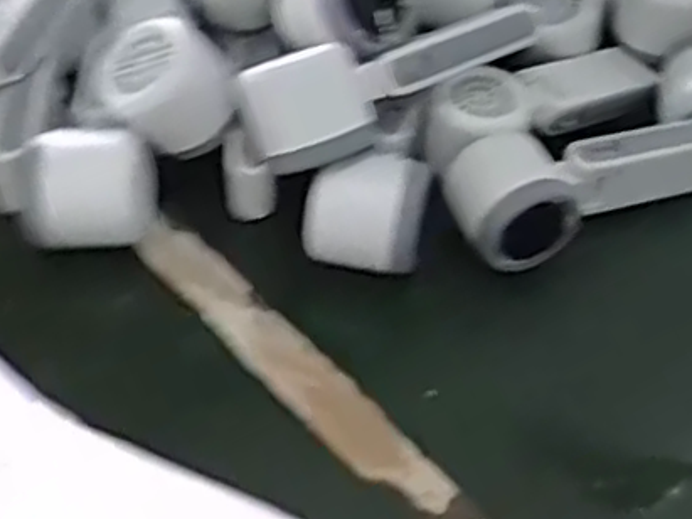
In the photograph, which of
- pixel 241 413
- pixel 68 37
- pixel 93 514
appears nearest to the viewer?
pixel 93 514

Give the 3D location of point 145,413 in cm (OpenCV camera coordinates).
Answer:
(-9.2, 7.1, 53.7)

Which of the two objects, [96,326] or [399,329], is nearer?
[96,326]

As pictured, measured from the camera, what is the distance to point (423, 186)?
1.806ft

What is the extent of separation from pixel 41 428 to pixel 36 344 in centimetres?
9.6

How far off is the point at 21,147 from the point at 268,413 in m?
0.18

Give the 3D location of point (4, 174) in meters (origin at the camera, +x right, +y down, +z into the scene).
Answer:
(-0.169, -0.043, 0.573)

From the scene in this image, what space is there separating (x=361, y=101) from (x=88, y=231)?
14.8 cm

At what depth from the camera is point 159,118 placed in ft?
1.89

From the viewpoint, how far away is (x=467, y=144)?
596 millimetres

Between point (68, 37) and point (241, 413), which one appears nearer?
point (241, 413)

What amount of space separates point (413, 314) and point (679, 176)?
177mm

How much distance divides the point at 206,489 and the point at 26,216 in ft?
0.57

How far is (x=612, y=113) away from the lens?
24.97 inches

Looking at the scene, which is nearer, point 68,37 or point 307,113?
point 307,113

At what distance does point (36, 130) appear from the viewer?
1.899ft

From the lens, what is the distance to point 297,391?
53.1cm

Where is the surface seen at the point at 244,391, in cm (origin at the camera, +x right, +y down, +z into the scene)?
(-4.7, 6.2, 53.8)

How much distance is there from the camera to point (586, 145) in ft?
1.97

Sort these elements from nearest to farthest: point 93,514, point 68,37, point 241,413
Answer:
point 93,514
point 241,413
point 68,37

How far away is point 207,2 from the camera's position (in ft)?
1.99

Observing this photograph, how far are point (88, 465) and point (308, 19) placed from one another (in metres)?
0.25

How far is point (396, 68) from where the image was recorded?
554 millimetres
